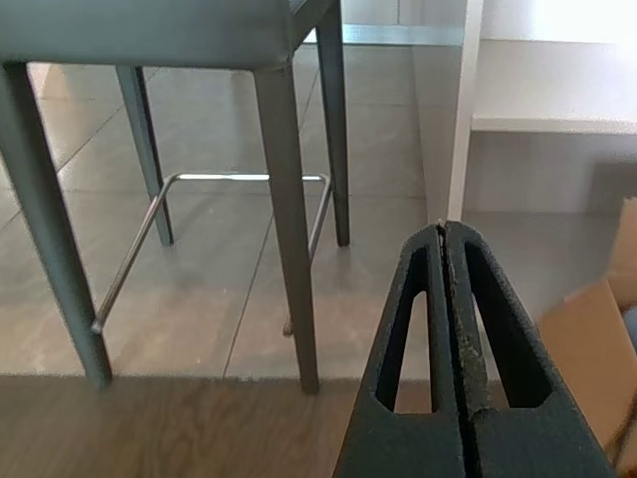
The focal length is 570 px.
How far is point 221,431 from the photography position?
92.2 cm

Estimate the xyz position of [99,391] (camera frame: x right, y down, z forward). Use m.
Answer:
(-0.361, 0.256, 1.012)

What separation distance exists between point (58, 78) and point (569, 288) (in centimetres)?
203.7

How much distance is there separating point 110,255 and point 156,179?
0.708 ft

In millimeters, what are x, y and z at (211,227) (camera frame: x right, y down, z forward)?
(-246, -27, 1407)

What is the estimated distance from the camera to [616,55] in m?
0.877

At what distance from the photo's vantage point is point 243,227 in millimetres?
1399

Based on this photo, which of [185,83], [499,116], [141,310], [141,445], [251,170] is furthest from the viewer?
[185,83]

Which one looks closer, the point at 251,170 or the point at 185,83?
the point at 251,170

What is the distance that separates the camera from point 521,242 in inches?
42.27

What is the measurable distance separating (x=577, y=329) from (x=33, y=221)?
30.51 inches

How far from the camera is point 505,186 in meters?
1.143

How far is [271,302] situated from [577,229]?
63.0 cm

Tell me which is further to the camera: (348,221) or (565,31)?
(348,221)

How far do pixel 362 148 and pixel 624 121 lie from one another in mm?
1068

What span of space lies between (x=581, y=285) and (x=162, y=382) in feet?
2.437

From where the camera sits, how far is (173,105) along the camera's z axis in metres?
2.030

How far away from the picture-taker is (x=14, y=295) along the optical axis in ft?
4.068

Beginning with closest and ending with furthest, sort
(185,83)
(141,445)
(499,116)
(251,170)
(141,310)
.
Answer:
(499,116) → (141,445) → (141,310) → (251,170) → (185,83)

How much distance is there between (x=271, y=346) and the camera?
42.13 inches

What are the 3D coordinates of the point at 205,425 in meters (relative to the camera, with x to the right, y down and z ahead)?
(-0.175, 0.296, 0.935)

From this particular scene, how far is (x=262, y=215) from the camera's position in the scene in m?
1.440

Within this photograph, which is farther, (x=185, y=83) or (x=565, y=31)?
(x=185, y=83)
